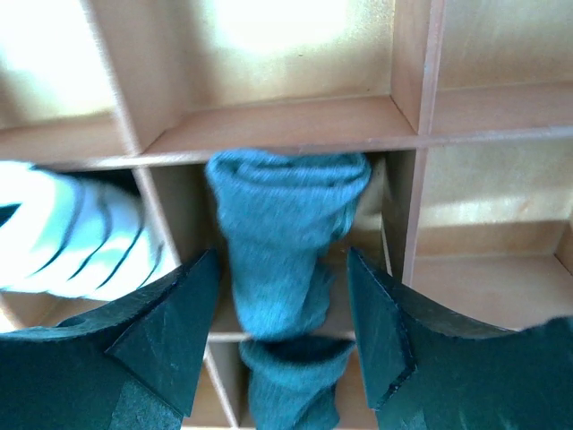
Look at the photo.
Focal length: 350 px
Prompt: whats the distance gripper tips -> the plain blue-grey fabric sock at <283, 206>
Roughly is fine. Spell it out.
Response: two inches

